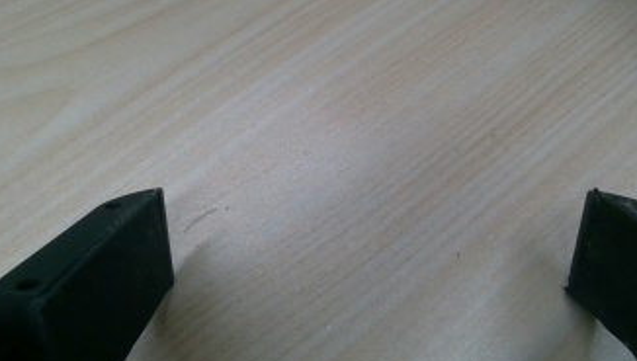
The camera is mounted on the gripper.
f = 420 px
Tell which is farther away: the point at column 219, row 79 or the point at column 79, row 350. point at column 219, row 79
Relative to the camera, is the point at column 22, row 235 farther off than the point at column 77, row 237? Yep.
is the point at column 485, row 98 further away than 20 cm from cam Nope.
